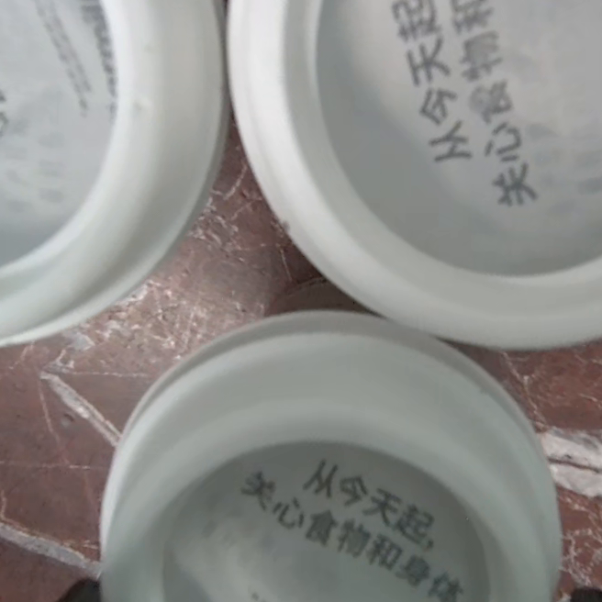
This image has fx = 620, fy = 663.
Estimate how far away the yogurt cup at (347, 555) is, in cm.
9.2
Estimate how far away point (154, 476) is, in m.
0.086
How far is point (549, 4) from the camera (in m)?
0.077
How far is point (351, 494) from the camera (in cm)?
9.5
